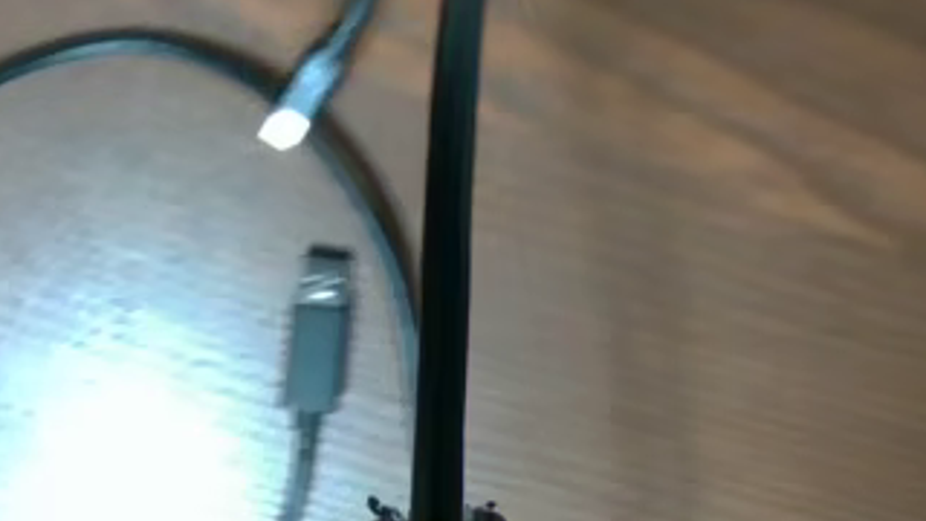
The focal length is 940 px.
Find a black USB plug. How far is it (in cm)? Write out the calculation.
Location: (325, 290)
Edges: (312, 416), (327, 246)
Size in pixels = sqrt((327 - 312)^2 + (416 - 246)^2) = 171 px
Physical size ≈ 4.5 cm
Distance from the camera = focal length * physical size / size in pixels = 940 * 4.5 / 171 = 24.7 cm
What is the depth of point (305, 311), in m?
0.241
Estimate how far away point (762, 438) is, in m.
0.256
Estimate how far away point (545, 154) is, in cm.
23.8
